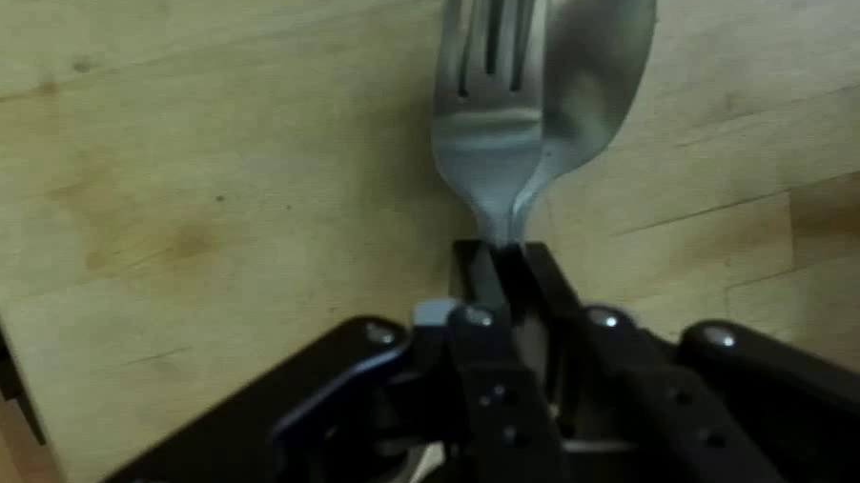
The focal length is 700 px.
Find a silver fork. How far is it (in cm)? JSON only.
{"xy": [488, 140], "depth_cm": 15.1}
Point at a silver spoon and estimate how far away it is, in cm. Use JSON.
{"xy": [598, 30], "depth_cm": 14.4}
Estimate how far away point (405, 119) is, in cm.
16.9
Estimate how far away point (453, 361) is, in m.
0.111
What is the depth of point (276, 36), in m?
0.161
